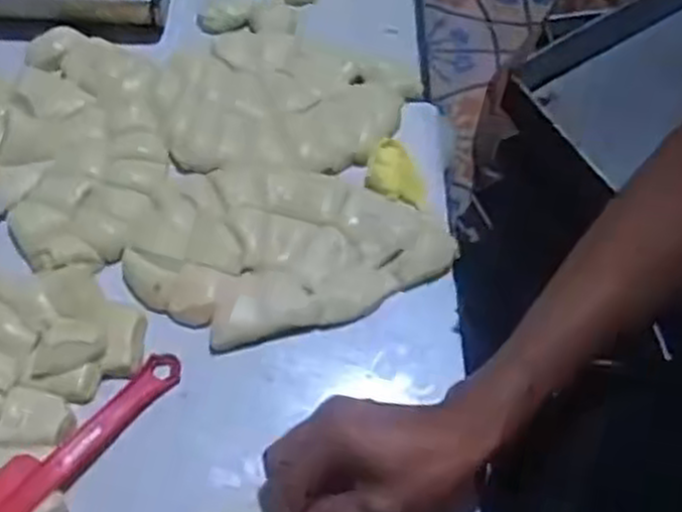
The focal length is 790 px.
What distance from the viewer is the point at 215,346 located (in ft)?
1.762

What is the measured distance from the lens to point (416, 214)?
0.590 meters

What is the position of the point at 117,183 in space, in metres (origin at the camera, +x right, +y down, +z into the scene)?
(-0.167, -0.053, 0.579)

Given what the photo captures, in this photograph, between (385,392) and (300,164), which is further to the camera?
(300,164)

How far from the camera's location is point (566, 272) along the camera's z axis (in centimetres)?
46.8

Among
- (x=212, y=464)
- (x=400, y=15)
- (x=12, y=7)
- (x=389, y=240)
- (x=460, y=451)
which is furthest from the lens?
(x=400, y=15)

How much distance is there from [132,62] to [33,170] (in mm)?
122

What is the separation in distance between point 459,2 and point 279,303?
157.1 centimetres

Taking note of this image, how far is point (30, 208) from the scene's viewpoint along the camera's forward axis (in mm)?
569

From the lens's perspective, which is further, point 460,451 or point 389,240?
point 389,240

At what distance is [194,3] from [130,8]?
0.065 m

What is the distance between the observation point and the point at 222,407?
1.700ft

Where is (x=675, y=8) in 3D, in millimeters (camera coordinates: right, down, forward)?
(378, -281, 909)

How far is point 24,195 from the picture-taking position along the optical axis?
0.579 metres

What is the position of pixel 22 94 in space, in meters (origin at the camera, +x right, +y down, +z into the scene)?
(-0.252, -0.128, 0.613)

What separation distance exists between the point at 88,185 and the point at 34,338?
0.396ft

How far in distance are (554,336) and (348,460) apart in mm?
137

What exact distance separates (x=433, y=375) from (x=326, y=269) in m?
0.104

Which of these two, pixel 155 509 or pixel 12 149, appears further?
pixel 12 149

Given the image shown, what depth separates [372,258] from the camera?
57.0 centimetres

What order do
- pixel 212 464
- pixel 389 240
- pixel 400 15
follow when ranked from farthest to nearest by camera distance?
pixel 400 15
pixel 389 240
pixel 212 464

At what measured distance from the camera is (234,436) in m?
0.509

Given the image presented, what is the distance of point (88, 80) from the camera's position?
2.052ft
